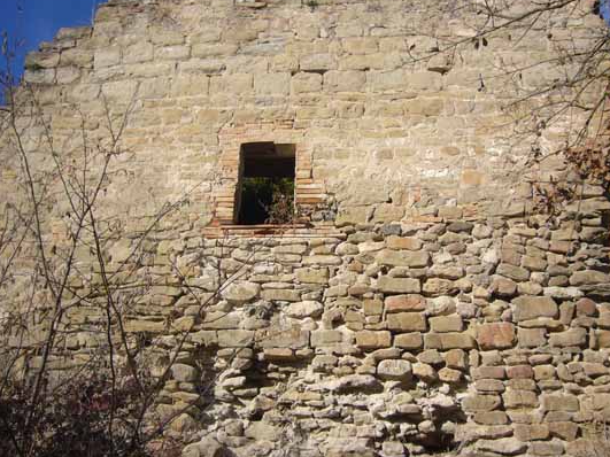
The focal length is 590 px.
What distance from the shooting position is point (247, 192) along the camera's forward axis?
6.95 metres

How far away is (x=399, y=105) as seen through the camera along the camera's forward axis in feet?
17.6

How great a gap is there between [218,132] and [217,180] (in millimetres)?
488

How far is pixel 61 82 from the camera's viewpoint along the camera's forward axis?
5.84m

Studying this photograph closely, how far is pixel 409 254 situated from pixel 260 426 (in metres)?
1.77

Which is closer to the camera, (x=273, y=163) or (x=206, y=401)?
(x=206, y=401)

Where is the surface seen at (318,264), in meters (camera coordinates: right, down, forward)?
(0.11, 0.29, 4.81)

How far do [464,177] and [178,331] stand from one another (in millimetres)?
2702

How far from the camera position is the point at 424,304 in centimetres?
459

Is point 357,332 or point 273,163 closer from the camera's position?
point 357,332

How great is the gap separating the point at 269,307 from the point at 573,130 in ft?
10.0

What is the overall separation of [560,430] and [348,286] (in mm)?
1836

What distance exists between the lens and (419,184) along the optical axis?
5076 millimetres

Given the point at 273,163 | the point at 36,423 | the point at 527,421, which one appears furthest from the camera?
the point at 273,163

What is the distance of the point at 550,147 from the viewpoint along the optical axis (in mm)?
5135

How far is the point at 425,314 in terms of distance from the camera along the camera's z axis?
14.9ft

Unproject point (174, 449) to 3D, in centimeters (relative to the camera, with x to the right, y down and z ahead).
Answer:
(-86, 145, 392)

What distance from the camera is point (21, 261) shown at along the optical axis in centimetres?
513

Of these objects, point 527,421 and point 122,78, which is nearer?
point 527,421

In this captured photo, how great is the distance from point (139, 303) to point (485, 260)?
2794 mm

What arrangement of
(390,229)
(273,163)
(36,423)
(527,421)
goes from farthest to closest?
1. (273,163)
2. (390,229)
3. (527,421)
4. (36,423)

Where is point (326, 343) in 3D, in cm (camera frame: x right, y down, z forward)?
(17, 88, 449)

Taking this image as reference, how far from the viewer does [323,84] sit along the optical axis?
5.50 m
